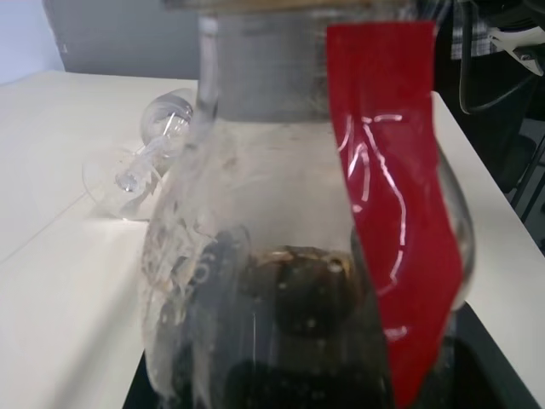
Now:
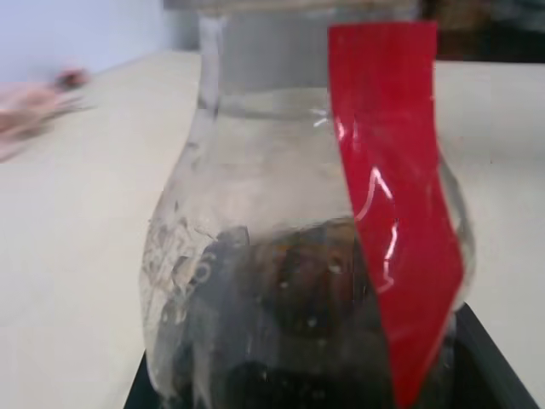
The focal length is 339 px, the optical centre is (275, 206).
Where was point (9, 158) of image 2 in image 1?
out of view
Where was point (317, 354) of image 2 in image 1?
on the gripper
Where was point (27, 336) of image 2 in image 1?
out of view
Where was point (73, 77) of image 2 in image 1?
out of view
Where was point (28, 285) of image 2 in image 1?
out of view
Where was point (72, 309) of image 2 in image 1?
out of view
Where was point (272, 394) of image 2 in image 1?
on the gripper
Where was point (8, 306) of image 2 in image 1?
out of view
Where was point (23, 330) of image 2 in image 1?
out of view
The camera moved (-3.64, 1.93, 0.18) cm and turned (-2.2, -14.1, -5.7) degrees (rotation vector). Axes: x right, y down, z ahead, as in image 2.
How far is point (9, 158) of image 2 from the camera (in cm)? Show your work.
In image 1: out of view, so can't triangulate
Depth by eye ≈ 38.7 cm
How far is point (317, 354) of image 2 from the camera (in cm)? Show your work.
In image 1: it moves with the camera, so can't triangulate
Depth by eye ≈ 12.1 cm
